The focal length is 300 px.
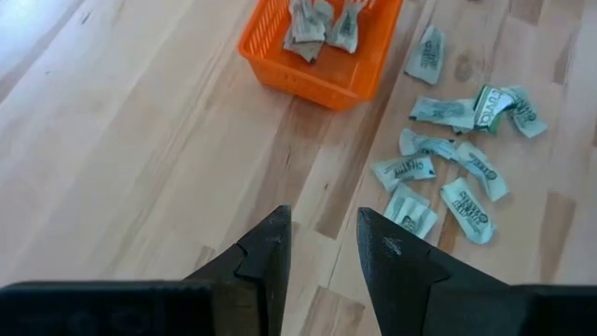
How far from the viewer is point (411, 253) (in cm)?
7.2

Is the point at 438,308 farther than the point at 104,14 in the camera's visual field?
No

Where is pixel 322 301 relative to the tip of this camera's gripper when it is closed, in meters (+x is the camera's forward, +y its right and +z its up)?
(0.136, 0.007, -0.086)

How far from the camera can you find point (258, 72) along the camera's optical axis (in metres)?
0.259

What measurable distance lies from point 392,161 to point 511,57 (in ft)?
0.635

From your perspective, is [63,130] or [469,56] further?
[469,56]

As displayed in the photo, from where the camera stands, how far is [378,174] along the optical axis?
27.4 centimetres

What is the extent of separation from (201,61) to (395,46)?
0.198m

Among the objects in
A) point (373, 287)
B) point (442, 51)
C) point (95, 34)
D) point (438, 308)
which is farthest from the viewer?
point (442, 51)

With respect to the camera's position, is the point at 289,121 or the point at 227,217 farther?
the point at 289,121

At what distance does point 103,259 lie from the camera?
234 mm

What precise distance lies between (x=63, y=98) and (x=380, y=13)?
0.310 metres

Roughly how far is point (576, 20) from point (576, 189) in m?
0.211

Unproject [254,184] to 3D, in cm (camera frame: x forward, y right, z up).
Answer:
(26.3, -4.0, -1.1)

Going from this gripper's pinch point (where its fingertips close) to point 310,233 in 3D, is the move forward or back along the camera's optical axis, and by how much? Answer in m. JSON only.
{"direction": "forward", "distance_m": 0.148}

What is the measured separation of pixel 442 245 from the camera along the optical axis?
0.879 feet

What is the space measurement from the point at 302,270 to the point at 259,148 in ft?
0.363

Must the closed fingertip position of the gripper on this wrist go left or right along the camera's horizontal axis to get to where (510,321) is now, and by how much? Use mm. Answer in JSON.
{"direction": "right", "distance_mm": 18}

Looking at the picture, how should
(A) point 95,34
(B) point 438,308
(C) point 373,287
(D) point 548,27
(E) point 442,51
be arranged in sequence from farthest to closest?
1. (D) point 548,27
2. (E) point 442,51
3. (A) point 95,34
4. (C) point 373,287
5. (B) point 438,308

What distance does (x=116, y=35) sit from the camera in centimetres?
28.1

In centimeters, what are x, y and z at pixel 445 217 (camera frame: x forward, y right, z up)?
(27.5, 13.2, -4.2)

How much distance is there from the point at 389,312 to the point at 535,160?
0.311 metres

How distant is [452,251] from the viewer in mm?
268

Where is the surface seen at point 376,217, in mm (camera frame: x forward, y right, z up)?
(99, 25, -15)

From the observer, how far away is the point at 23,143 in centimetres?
24.8

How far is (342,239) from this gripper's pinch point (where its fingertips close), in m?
0.157

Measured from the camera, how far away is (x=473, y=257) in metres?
0.268
